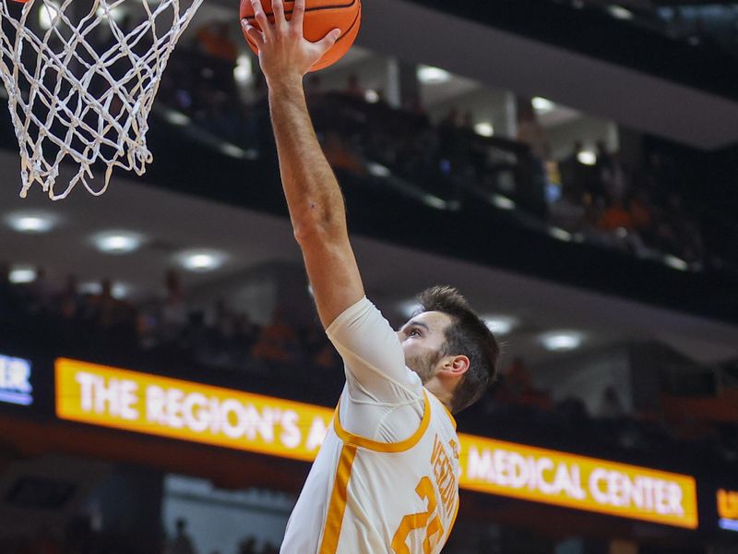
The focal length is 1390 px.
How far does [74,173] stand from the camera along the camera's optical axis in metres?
12.3

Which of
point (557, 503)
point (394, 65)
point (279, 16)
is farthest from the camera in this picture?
point (394, 65)

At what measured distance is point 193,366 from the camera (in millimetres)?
10953

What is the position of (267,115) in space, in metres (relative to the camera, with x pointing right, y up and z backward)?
(-0.92, 1.47, -12.66)

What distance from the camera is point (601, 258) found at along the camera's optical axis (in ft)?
51.3

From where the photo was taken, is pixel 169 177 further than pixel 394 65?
No

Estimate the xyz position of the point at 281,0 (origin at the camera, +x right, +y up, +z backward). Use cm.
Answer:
(-19, 59, -298)

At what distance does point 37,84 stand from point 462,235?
36.9 feet

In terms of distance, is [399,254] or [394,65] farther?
[394,65]

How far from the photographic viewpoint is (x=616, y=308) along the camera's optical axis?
55.1 feet

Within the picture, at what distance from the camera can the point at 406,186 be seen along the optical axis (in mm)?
14070

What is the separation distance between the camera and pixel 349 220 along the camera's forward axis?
14211 mm

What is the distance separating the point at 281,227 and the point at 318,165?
37.9ft

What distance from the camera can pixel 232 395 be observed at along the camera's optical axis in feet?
36.3

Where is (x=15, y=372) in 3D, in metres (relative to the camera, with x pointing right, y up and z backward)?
(-2.53, -0.68, -9.94)

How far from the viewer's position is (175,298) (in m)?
12.8

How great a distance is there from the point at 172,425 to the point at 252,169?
3.39 meters

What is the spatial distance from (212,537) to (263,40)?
33.7ft

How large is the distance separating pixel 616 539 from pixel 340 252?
37.6 ft

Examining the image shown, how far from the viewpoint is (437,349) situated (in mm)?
3375

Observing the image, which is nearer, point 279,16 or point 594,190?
point 279,16

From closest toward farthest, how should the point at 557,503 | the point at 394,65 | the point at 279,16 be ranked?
the point at 279,16, the point at 557,503, the point at 394,65

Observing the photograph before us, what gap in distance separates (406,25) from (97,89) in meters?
6.41
